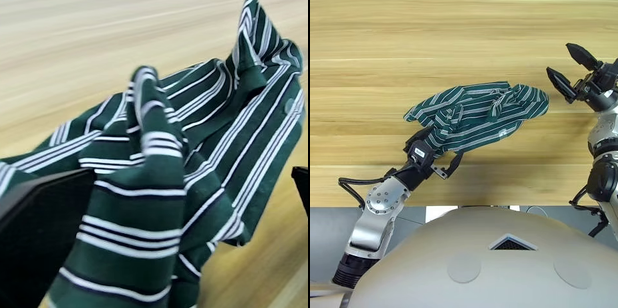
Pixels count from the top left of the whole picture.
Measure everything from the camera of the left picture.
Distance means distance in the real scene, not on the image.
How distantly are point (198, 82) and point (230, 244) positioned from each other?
18.7 centimetres

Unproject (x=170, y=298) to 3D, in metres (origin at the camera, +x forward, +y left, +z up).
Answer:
(0.109, -0.009, -0.081)

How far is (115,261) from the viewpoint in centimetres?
11.0

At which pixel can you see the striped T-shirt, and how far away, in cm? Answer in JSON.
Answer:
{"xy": [158, 193], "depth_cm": 11.1}

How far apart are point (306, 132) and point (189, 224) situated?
0.545 feet

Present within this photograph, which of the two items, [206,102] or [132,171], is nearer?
[132,171]

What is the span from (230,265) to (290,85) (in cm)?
20.5

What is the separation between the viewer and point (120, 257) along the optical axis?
11.0 cm

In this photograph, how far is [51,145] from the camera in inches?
7.56

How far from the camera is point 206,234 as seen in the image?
12.2 centimetres

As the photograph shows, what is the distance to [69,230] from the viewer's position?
80mm

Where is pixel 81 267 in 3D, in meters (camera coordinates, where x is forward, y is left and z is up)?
(0.114, 0.040, -0.062)

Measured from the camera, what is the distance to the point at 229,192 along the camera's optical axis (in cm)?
14.8

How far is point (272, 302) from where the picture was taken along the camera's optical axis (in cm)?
10.3

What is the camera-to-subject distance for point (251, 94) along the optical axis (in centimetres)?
21.1

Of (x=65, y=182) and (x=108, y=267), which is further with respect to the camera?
(x=108, y=267)

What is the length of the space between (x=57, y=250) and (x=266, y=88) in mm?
236

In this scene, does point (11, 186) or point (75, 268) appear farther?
point (11, 186)
